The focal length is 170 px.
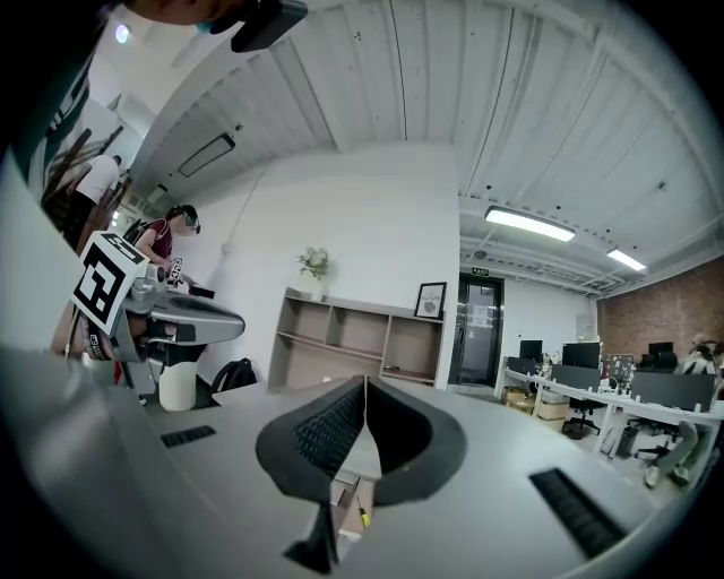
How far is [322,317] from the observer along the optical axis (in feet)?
3.704

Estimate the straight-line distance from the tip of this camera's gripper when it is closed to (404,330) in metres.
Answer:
0.941

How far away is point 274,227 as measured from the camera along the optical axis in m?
1.467

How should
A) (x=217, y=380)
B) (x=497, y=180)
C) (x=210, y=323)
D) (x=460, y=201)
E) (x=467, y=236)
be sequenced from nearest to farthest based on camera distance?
(x=210, y=323) < (x=217, y=380) < (x=497, y=180) < (x=460, y=201) < (x=467, y=236)

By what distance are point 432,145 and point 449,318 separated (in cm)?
166.7

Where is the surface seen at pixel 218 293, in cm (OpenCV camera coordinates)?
(-152.8, 3.7, 146.9)

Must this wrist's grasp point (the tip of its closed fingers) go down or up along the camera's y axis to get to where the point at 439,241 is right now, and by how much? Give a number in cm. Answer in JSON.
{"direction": "up", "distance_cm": 38.4}

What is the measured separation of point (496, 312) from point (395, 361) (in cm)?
374.1

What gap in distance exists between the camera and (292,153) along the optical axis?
1787 mm

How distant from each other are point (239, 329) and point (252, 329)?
54.08 inches

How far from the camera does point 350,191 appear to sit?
4.472ft

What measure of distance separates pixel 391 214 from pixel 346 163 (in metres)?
0.836

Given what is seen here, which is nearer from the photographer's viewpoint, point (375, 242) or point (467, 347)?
point (375, 242)

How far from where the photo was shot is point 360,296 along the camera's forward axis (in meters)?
1.120

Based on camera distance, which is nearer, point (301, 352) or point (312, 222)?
point (301, 352)

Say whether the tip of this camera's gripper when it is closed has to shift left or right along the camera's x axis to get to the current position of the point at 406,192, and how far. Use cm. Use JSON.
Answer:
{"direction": "right", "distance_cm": 33.6}

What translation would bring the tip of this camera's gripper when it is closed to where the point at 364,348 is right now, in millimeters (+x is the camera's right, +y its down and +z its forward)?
(3, 311, 917)

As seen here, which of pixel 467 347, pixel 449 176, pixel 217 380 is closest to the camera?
pixel 217 380

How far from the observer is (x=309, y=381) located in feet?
3.415

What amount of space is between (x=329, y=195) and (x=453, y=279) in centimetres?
124.1

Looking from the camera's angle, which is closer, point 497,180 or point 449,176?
point 449,176

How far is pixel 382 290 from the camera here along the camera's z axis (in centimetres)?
109.6

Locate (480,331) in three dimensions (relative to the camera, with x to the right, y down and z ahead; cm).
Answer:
(257.5, 94.5, 337.9)

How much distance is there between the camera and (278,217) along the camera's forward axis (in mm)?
1487

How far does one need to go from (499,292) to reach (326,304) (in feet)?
13.814

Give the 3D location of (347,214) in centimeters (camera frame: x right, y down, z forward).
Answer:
(-14.1, -60.8, 130.6)

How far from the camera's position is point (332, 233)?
4.238 feet
